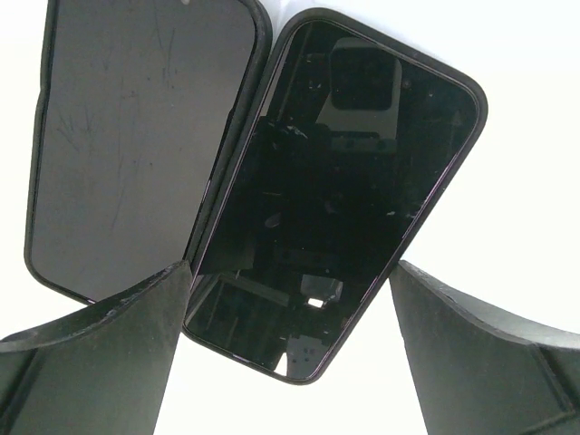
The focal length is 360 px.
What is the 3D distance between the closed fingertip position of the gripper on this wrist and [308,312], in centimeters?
2.5

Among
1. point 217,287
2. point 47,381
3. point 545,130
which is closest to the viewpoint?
point 47,381

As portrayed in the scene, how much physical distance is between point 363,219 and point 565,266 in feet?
0.28

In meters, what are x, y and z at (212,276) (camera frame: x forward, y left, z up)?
(0.153, 0.035, -0.024)

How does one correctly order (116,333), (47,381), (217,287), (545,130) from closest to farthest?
(47,381)
(116,333)
(545,130)
(217,287)

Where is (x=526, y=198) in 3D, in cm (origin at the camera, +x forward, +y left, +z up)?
(13.5, -9.0, 0.8)

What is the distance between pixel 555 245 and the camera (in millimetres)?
140

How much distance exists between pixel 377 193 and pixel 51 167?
129 millimetres

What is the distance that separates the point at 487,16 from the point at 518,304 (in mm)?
115

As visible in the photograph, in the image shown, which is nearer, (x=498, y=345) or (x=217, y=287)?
(x=498, y=345)

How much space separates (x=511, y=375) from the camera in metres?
0.07

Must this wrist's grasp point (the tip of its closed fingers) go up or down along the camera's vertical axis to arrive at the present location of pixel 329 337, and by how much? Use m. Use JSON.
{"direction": "down", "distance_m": 0.035}

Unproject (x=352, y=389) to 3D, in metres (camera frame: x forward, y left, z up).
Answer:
(0.181, -0.031, -0.087)

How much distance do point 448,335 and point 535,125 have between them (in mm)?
84

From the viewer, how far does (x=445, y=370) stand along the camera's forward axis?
0.10 meters

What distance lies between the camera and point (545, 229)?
0.14 m

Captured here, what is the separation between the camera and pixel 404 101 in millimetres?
118

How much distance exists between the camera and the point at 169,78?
12.2 cm

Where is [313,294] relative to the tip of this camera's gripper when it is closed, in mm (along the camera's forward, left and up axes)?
(1, -10, -14)

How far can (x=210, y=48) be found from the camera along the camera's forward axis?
11.7 cm

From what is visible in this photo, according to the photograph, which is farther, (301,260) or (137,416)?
(301,260)

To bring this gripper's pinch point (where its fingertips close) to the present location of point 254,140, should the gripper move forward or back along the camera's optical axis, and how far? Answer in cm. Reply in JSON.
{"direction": "back", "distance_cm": 2.1}

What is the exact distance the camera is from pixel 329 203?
135mm

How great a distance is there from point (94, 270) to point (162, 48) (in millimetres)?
101

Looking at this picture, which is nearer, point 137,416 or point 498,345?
point 498,345

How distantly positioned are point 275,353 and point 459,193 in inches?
4.26

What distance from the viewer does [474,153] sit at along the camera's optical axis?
0.13 metres
